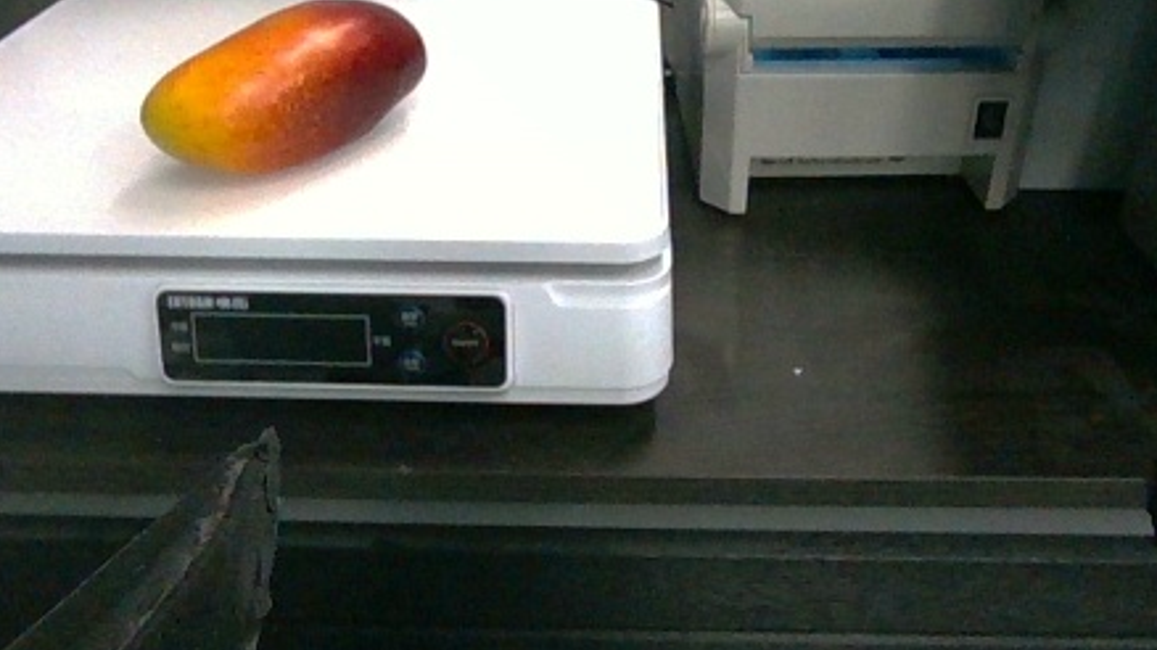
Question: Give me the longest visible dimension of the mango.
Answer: About 11.1 centimeters

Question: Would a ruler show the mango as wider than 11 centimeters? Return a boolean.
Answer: False

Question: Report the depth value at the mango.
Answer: About 40.7 centimeters

